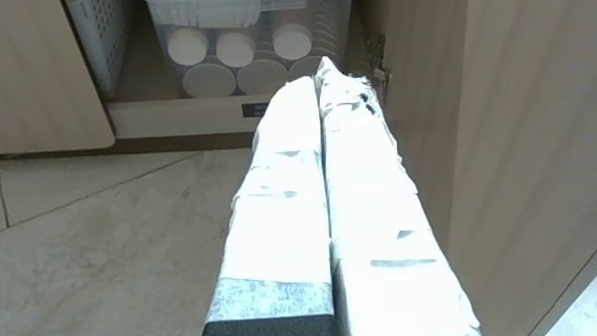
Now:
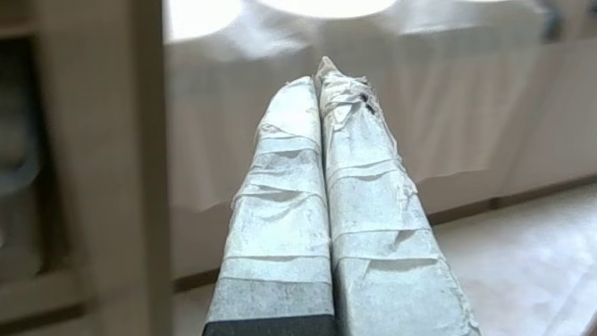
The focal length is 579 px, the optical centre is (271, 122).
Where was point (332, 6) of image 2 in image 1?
out of view
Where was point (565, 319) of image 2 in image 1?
out of view
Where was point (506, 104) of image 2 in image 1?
out of view
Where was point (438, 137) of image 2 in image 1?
out of view
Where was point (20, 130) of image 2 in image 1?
out of view
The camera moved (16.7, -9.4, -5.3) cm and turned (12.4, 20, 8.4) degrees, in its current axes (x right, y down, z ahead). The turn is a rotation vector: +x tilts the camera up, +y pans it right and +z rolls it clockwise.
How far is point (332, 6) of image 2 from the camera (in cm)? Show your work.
In image 1: out of view, so can't triangulate
Depth ≈ 85.2 cm
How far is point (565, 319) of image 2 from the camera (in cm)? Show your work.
In image 1: out of view, so can't triangulate
Depth ≈ 104.3 cm
